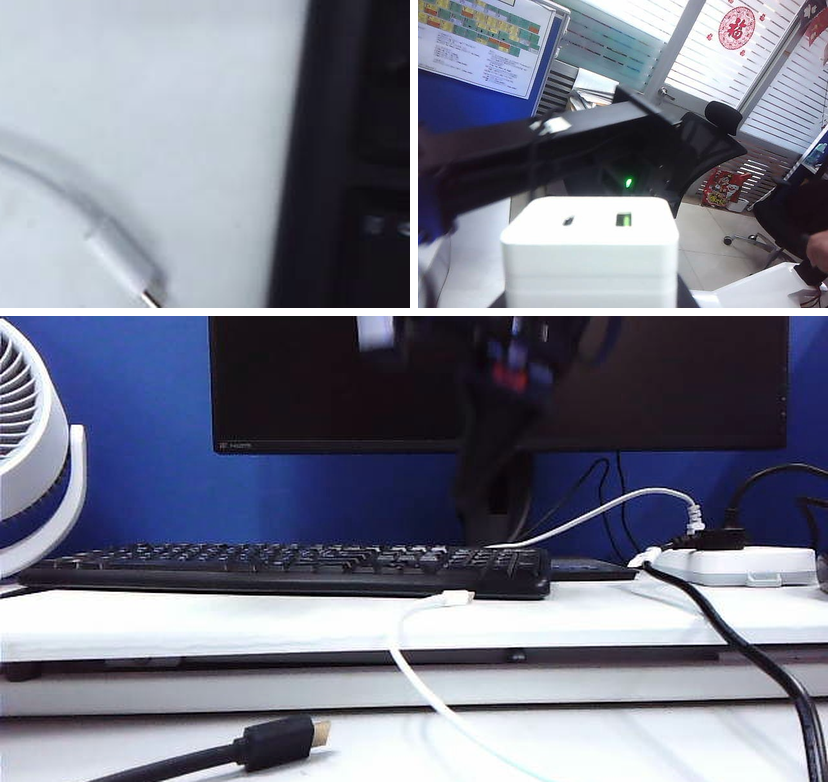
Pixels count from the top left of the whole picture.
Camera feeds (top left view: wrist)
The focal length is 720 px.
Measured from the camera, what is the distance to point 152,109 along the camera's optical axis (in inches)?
6.65

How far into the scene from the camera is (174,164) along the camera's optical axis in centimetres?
17.1

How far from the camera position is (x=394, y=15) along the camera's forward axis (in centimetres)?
15.2

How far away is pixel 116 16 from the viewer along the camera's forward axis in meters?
0.165

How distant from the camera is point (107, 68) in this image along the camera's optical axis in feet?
0.546

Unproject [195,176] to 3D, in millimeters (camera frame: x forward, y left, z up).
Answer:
(172, 2, -5)

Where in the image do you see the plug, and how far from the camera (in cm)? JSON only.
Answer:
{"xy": [138, 276], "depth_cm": 17.4}

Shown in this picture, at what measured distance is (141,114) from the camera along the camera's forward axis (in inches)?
6.64

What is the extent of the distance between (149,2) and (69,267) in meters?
0.065

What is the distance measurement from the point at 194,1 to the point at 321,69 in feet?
0.111

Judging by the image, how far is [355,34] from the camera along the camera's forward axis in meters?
0.154

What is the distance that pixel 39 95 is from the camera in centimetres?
16.6

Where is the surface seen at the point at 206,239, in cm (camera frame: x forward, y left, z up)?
(17.5, 0.0, -2.0)

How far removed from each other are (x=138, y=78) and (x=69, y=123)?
0.062 feet

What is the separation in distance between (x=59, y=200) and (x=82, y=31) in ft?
0.130
